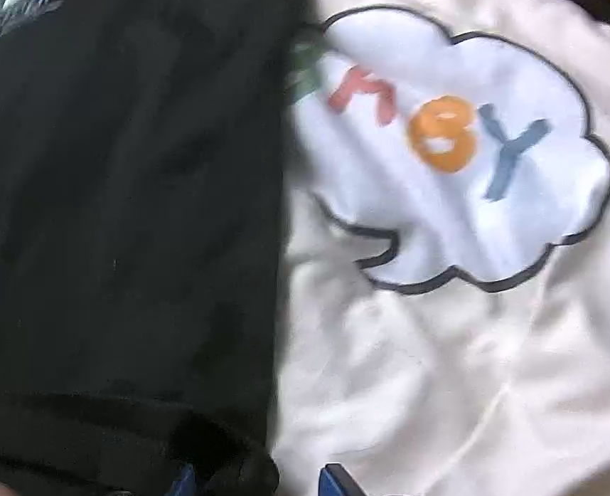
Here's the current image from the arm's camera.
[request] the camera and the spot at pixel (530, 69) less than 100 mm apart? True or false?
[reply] false
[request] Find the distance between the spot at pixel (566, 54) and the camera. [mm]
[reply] roughly 209 mm
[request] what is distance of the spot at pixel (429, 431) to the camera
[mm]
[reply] roughly 169 mm
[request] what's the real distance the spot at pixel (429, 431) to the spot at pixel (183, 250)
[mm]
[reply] roughly 110 mm
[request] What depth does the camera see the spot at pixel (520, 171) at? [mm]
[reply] roughly 190 mm
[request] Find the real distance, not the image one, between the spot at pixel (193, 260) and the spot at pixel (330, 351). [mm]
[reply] roughly 60 mm
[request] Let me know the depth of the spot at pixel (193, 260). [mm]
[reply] roughly 192 mm
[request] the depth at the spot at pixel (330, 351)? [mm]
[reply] roughly 184 mm
